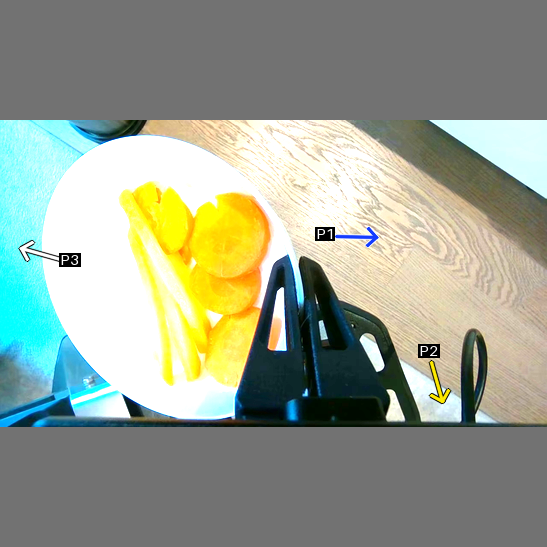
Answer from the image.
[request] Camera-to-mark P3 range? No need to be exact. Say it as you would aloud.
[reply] Seventy-six centimetres.
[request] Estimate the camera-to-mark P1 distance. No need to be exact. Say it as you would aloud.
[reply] Sixty-eight centimetres.
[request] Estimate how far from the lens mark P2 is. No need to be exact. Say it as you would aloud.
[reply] Seventy-five centimetres.
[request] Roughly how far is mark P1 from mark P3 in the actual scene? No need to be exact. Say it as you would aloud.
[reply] Ninety-seven centimetres.
